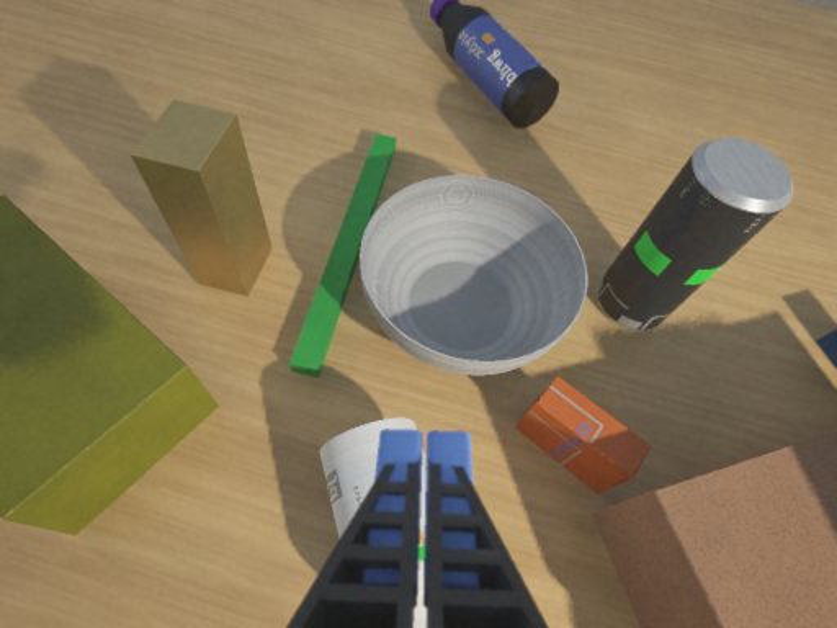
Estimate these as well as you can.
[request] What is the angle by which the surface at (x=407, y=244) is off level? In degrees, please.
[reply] 45
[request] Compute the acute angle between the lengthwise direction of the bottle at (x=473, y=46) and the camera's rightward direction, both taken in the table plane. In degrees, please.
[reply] 61
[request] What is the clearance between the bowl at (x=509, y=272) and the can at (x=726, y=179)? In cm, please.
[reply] 3.2
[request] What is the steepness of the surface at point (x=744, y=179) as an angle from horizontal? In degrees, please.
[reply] 0
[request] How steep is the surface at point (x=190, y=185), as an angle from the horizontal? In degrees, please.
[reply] 90
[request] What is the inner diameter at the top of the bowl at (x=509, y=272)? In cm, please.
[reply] 14.0
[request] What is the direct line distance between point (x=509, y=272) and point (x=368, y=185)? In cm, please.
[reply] 13.0
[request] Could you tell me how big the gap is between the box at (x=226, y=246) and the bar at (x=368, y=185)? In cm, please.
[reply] 4.6
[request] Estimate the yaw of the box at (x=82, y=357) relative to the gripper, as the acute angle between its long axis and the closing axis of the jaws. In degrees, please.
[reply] 37
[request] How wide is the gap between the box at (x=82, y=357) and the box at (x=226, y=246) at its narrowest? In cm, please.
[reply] 4.9
